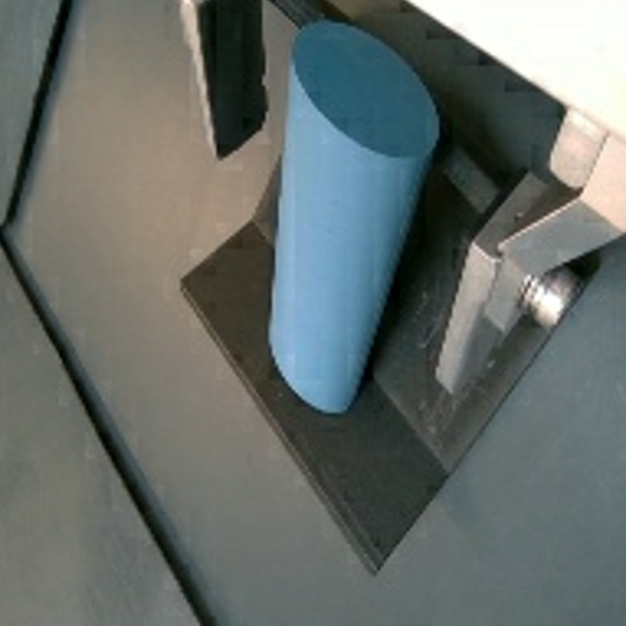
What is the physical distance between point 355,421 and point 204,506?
11.6 centimetres

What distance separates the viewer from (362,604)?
227 mm

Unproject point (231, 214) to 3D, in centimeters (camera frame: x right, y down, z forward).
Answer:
(-4.0, -3.6, 25.1)

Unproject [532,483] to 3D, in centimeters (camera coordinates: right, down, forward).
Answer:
(8.0, 4.7, 18.5)

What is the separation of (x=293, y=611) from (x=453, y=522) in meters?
0.09

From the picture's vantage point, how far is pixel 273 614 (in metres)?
0.26

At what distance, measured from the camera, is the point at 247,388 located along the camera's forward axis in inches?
8.17

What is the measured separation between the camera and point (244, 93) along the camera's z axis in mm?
151

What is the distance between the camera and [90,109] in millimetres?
301

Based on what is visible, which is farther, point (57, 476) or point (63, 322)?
point (63, 322)

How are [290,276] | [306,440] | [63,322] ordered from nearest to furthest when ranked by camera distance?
[290,276] → [306,440] → [63,322]

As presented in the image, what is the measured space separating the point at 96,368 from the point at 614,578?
0.28 meters

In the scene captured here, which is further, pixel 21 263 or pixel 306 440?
pixel 21 263

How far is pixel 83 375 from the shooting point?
32.5cm

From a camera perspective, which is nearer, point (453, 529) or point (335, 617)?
point (453, 529)

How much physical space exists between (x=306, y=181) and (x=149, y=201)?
172mm

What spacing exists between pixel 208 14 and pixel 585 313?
138 mm

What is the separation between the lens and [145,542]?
28.5 cm

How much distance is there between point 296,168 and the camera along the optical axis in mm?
136

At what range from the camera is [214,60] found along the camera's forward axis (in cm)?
14.1

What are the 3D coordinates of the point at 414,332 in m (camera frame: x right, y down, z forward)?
(0.039, 0.006, 0.198)

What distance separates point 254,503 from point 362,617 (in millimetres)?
67

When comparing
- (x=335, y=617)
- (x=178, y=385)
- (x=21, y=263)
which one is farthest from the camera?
(x=21, y=263)
